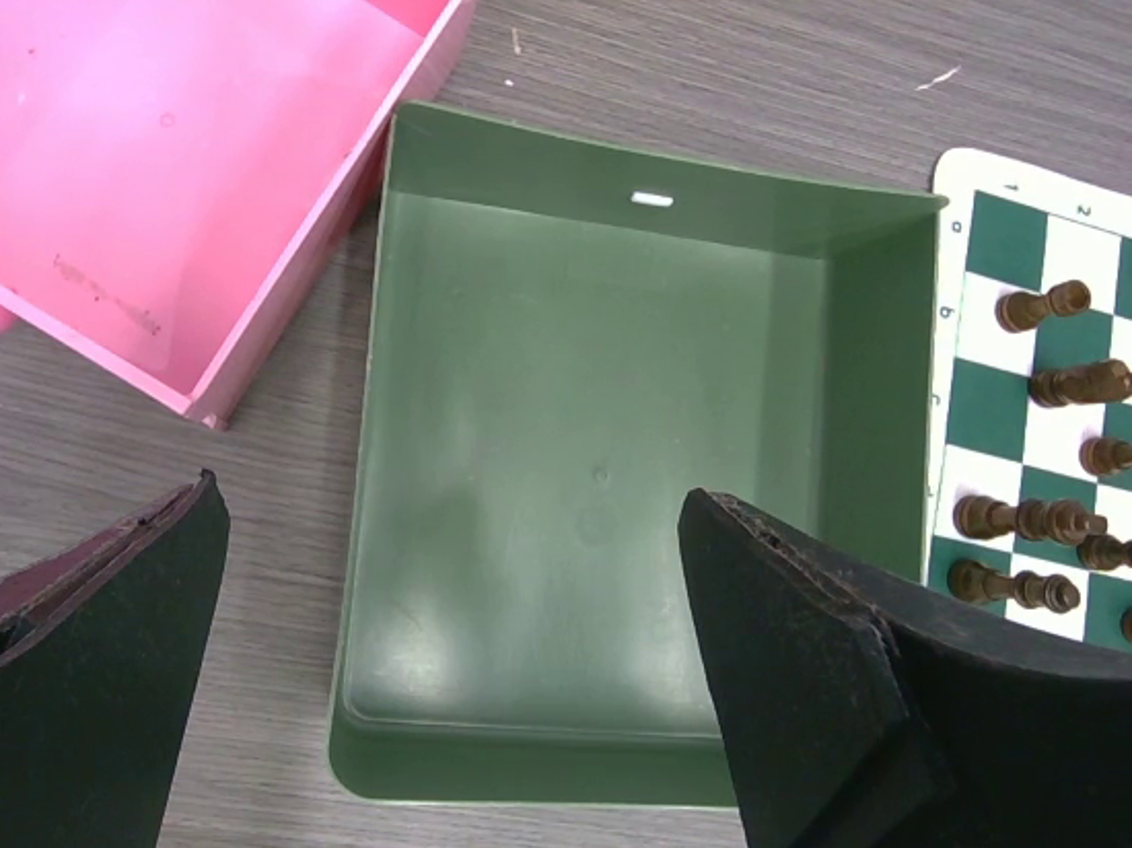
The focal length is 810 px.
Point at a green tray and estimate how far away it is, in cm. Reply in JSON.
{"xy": [618, 330], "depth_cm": 30.6}
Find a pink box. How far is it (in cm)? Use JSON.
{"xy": [114, 114], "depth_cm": 28.3}
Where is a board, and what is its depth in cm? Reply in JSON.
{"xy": [1023, 227], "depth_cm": 34.2}
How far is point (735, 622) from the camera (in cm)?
12.2
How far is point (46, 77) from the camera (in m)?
0.281
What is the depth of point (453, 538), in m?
0.288
